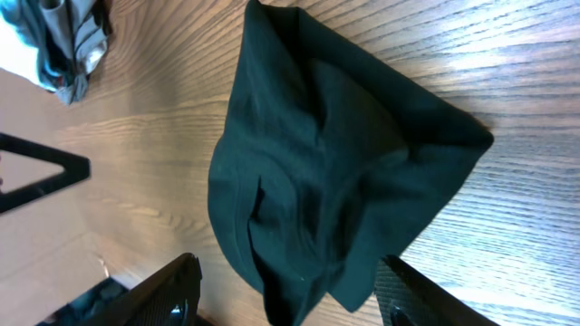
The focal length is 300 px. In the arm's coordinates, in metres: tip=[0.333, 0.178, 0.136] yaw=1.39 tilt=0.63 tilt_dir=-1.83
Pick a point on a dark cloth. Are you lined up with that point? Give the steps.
Dark cloth: at (347, 153)
Spot straight below the gripper: (396, 164)
Gap right in the image ≈ -0.024 m
Gap up in the image ≈ 0.008 m
Image right, in the arm's axes = (cos(yaw), sin(yaw)) = (cos(1.39), sin(1.39)) = (0.180, 0.984)
Image up, in the arm's axes = (-sin(yaw), cos(yaw)) = (-0.984, 0.180)
Move = gap right × image right + gap up × image up = -0.024 × (0.180, 0.984) + 0.008 × (-0.984, 0.180) = (-0.012, -0.022) m
New position = tip + move = (0.333, 0.178) + (-0.012, -0.022) = (0.321, 0.156) m
Distance to move = √((-0.012)² + (-0.022)²) = 0.025 m
Lined up (within 0.02 m)? 0.025 ≥ 0.02, so no
